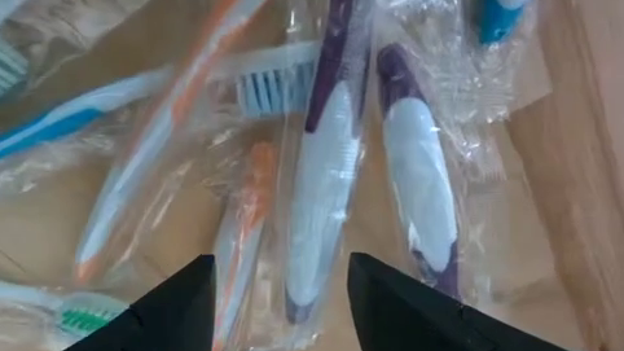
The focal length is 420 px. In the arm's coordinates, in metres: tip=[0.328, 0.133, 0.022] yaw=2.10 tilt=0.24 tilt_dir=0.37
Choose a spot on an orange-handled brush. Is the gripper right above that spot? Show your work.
Orange-handled brush: pixel (233, 266)
Going straight down, the gripper lands at: (291, 269)
Error right in the image ≈ -0.017 m
Error up in the image ≈ -0.018 m
Image right, in the arm's axes = (cos(yaw), sin(yaw)) = (cos(2.10), sin(2.10)) = (-0.505, 0.863)
Image up, in the arm's axes = (-sin(yaw), cos(yaw)) = (-0.863, -0.505)
Move = error right * image right + error up * image up = -0.017 * (-0.505, 0.863) + (-0.018) * (-0.863, -0.505) = (0.024, -0.006) m
Goal = tip + move = (0.328, 0.133) + (0.024, -0.006) = (0.352, 0.127) m
Length of the move = sqrt(0.024^2 + (-0.006)^2) = 0.025 m
Lined up (within 0.02 m)? 0.025 >= 0.02, so no
